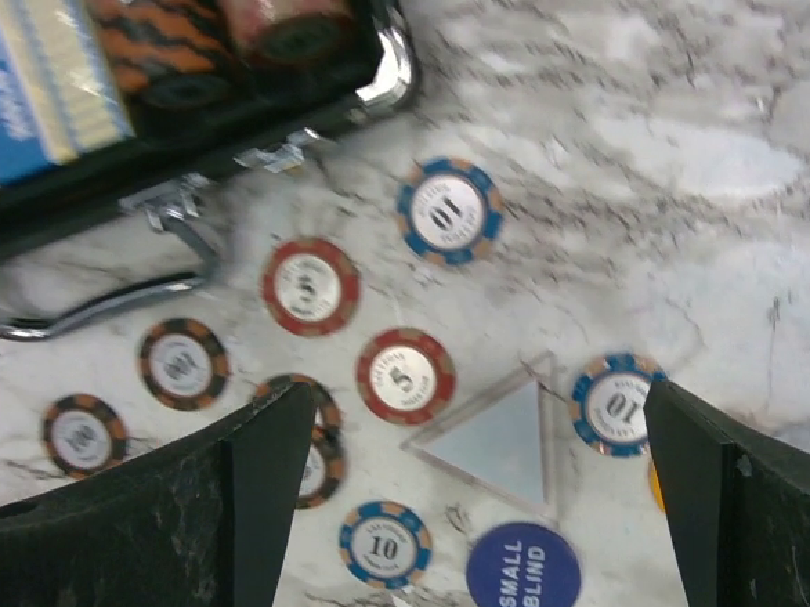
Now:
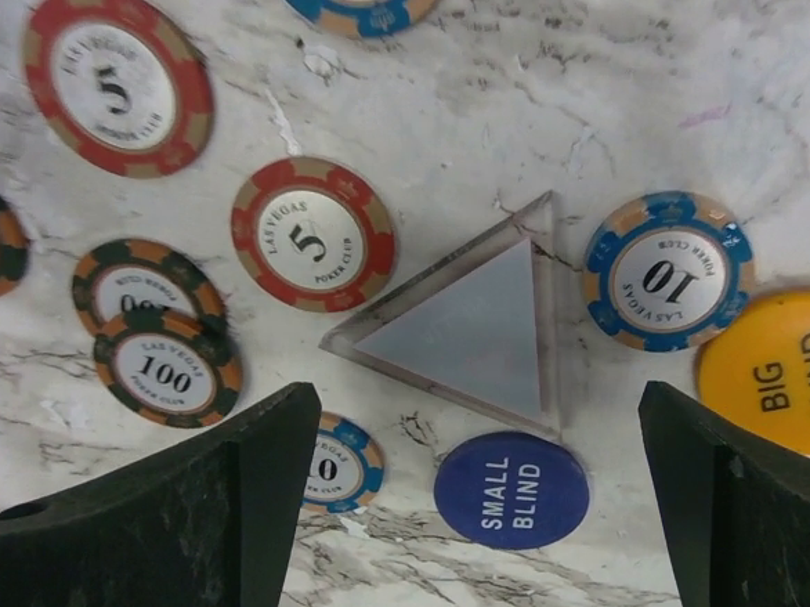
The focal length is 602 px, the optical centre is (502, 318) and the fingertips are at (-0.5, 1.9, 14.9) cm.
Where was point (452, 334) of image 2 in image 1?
[486, 441]
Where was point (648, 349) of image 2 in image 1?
[614, 455]
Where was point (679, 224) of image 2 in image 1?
[626, 372]
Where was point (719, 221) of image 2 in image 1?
[652, 371]
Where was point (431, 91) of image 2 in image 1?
[482, 294]
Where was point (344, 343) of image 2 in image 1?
[415, 447]
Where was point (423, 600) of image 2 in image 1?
out of view
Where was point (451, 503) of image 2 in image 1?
[478, 583]
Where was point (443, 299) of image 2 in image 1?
[481, 418]
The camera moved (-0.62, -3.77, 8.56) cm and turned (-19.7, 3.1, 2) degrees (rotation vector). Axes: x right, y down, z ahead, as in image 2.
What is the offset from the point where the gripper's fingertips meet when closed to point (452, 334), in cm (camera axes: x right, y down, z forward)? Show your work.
Same point in image 1: (486, 441)
Lens distortion: small
Corrected for the turn = (486, 441) rotated by (19.7, -3.1, -2) degrees = (454, 233)
Disparity in y = 233 − 334 = -101 px
Pixels from centre = 233 − 318 = -85 px
Depth = (focal length × move down − pixels from centre × move ahead) / disparity = (602 × (-3.77) − (-85) × 8.56) / (-101) = (-2269.54 − (-727.6)) / (-101) = -1541.94 / (-101) = 15.3 cm
Right of the camera = (x − centre x) × depth / focal length = (452 − 502) × 15.3 / 602 = -1.3 cm
Down from the camera = (y − centre y) × depth / focal length = (334 − 318) × 15.3 / 602 = 0.4 cm
From the fingertips = (right, down, depth) − fingertips = (-1.3, 0.4, 15.3) − (-0.5, 1.9, 14.9) = (-0.8, -1.5, 0.4) cm
If I closed now, would that point be between the fingertips? maybe
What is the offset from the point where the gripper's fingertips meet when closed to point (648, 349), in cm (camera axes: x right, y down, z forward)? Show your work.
Same point in image 1: (614, 455)
Lens distortion: small
Corrected for the turn = (614, 455) rotated by (19.7, -3.1, -2) degrees = (580, 242)
Disparity in y = 242 − 349 = -107 px
Pixels from centre = 242 − 318 = -76 px
Depth = (focal length × move down − pixels from centre × move ahead) / disparity = (602 × (-3.77) − (-76) × 8.56) / (-107) = (-2269.54 − (-650.56)) / (-107) = -1618.98 / (-107) = 15.1 cm
Right of the camera = (x − centre x) × depth / focal length = (648 − 502) × 15.1 / 602 = 3.7 cm
Down from the camera = (y − centre y) × depth / focal length = (349 − 318) × 15.1 / 602 = 0.8 cm
From the fingertips = (right, down, depth) − fingertips = (3.7, 0.8, 15.1) − (-0.5, 1.9, 14.9) = (4.2, -1.1, 0.2) cm
If I closed now, would that point be between the fingertips? maybe
